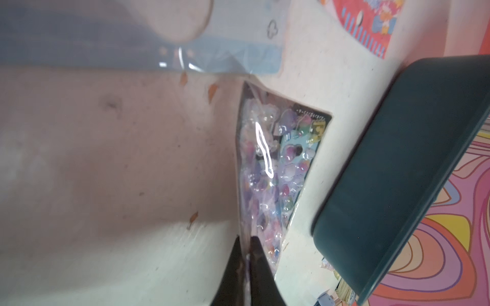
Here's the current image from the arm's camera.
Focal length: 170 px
What's the distance from the claw tips to the black-bordered sheet at column 273, row 164, in m? Answer in JSON. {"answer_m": 0.047}
